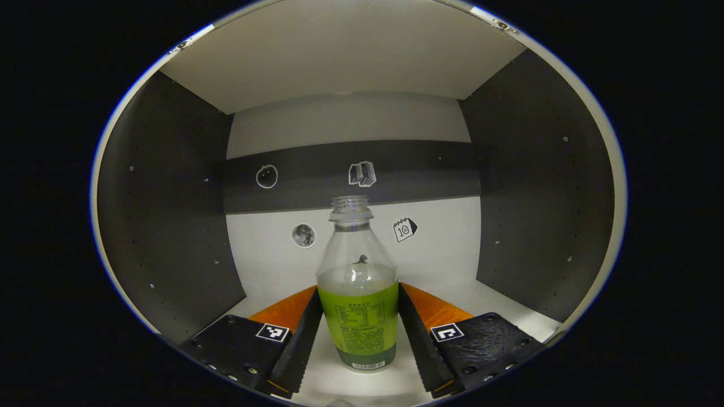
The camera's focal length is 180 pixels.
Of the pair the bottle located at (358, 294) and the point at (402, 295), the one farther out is the point at (402, 295).
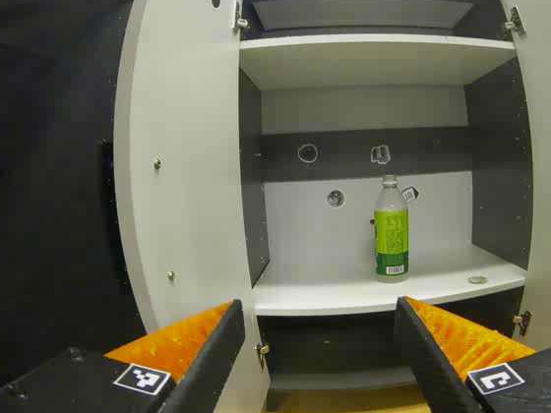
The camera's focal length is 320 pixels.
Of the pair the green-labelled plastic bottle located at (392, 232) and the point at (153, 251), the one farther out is the green-labelled plastic bottle located at (392, 232).
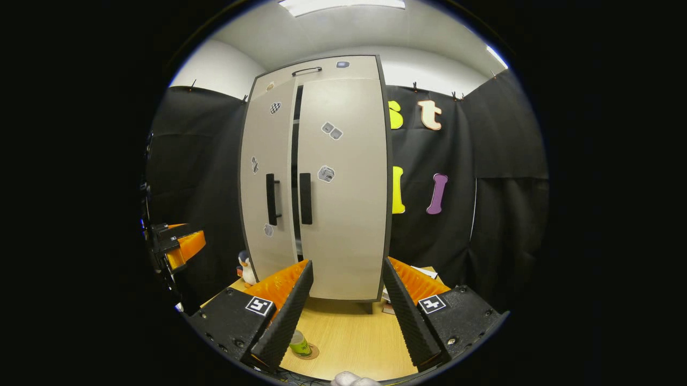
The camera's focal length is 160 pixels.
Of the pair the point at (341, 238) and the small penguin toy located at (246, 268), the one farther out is the small penguin toy located at (246, 268).
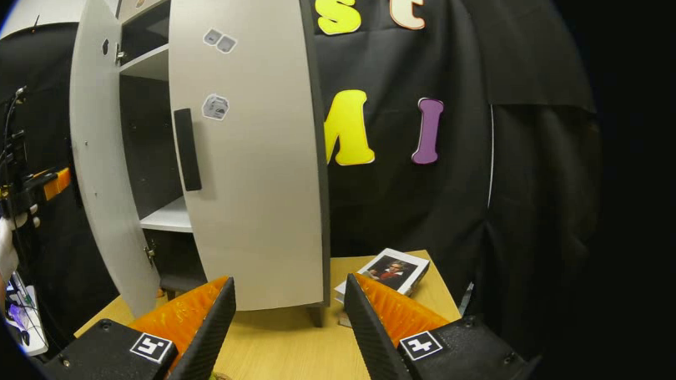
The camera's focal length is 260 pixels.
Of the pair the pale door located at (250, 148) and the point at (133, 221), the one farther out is the point at (133, 221).
